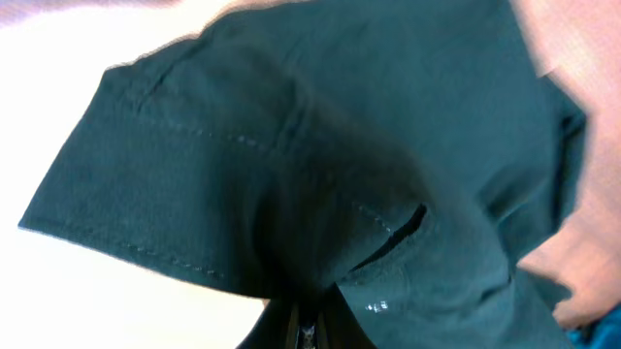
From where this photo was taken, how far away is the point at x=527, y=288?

Roughly 409 mm.

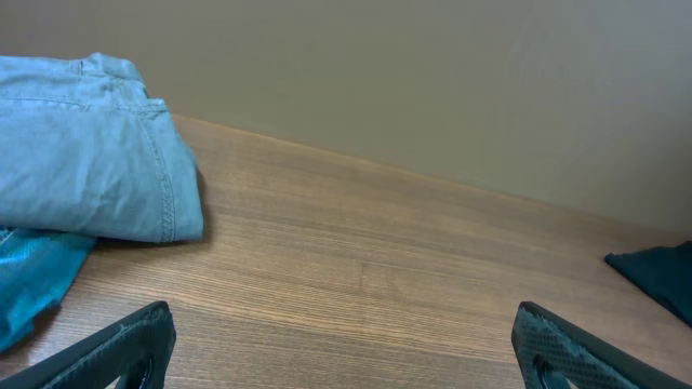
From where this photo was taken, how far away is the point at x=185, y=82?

Roughly 551 mm.

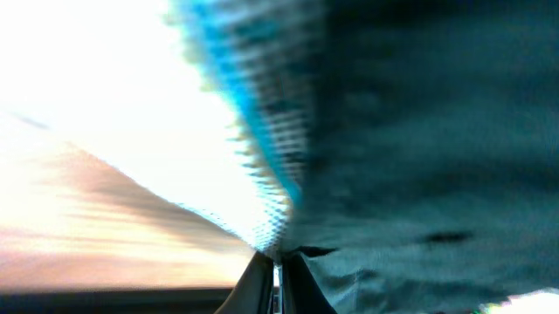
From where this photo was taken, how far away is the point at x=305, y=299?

Roughly 59 mm.

